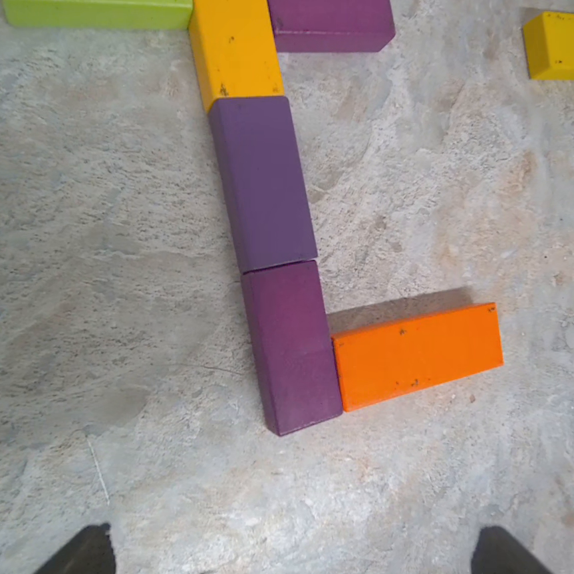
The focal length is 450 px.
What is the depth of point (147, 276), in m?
0.160
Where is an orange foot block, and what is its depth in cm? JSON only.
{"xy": [396, 358], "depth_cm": 18.3}
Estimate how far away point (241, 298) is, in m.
0.173
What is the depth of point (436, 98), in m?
0.215
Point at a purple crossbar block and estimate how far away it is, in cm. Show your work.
Location: (255, 137)
Endpoints: (223, 187), (301, 172)
Size in pixels = sqrt((301 - 223)**2 + (187 - 172)**2) = 79 px
Real size ~ 3.0 cm
Distance from the camera = focal length * real size / size in pixels = 450 * 3.0 / 79 = 17.1 cm
